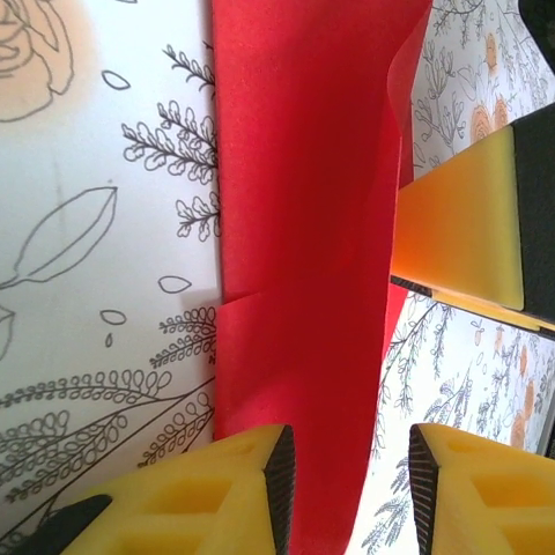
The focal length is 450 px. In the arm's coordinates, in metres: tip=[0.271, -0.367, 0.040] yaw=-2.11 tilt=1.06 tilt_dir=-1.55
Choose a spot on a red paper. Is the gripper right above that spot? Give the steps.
Red paper: at (315, 74)
Where the gripper would land: (300, 432)
Gap right in the image ≈ 0.003 m
Gap up in the image ≈ 0.082 m
Image right, in the arm's axes = (cos(yaw), sin(yaw)) = (cos(-2.11), sin(-2.11)) = (-0.513, -0.858)
Image up, in the arm's axes = (-sin(yaw), cos(yaw)) = (0.858, -0.513)
Move = gap right * image right + gap up * image up = 0.003 * (-0.513, -0.858) + 0.082 * (0.858, -0.513) = (0.069, -0.045) m
Target = tip + move = (0.271, -0.367) + (0.069, -0.045) = (0.340, -0.412) m
Length of the move = sqrt(0.069^2 + (-0.045)^2) = 0.082 m
Lined up (within 0.02 m)? 0.082 >= 0.02, so no
